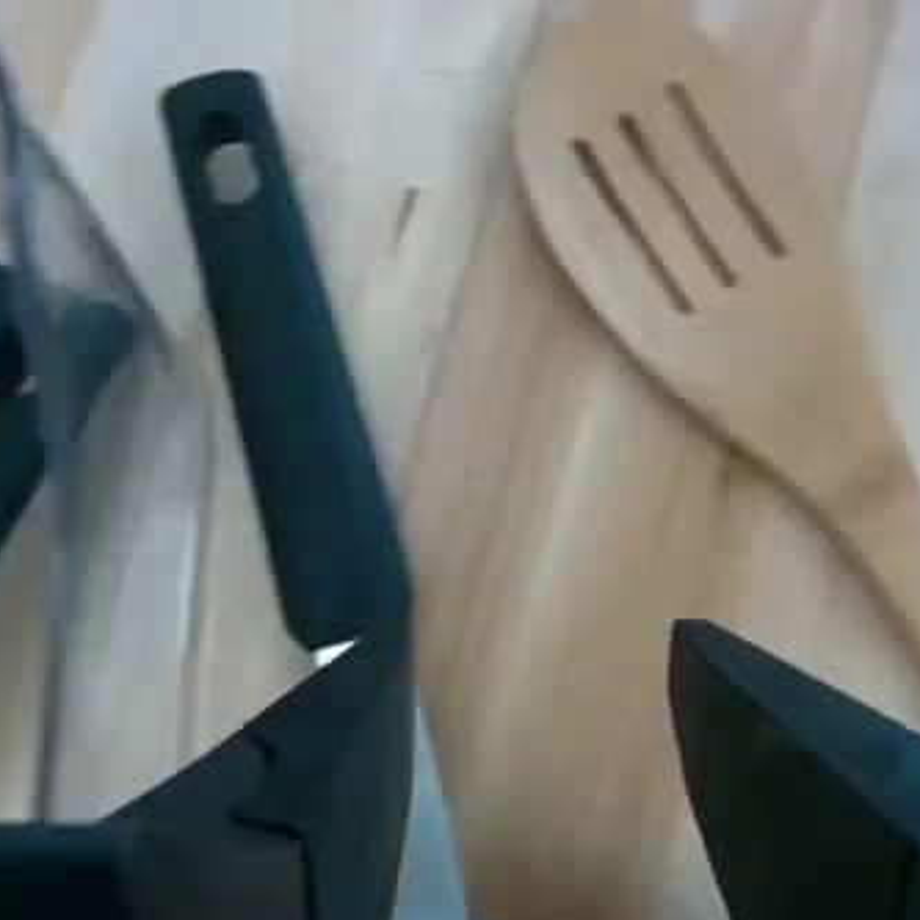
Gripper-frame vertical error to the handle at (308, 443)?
0.006 meters up
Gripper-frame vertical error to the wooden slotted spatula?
0.048 meters up
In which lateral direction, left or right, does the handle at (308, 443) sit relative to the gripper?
left
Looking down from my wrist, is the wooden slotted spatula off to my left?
no
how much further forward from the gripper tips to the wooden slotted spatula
roughly 0.108 meters
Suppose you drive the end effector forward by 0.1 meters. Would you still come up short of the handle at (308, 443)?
no
